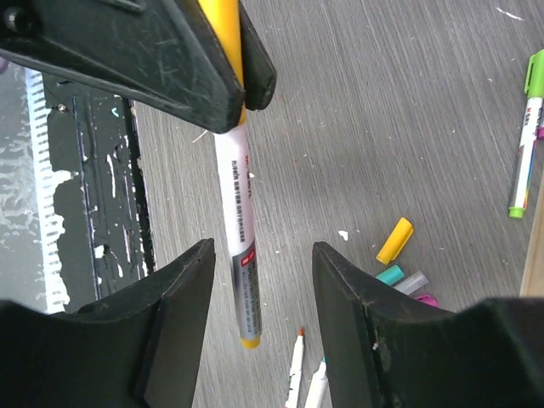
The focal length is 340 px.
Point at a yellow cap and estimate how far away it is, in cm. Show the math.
Pixel: (403, 231)
Opposite edges: (382, 263), (408, 222)
Apparent span = √((408 − 382)² + (263 − 222)²) = 49 px
Actual span ≈ 4.1 cm
Depth = focal length × actual span ÷ apparent span = 340 × 4.1 ÷ 49 = 28.4 cm
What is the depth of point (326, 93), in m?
0.320
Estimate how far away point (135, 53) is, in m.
0.091
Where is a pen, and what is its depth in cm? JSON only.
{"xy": [222, 13], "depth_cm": 8.8}
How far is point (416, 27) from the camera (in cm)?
30.7
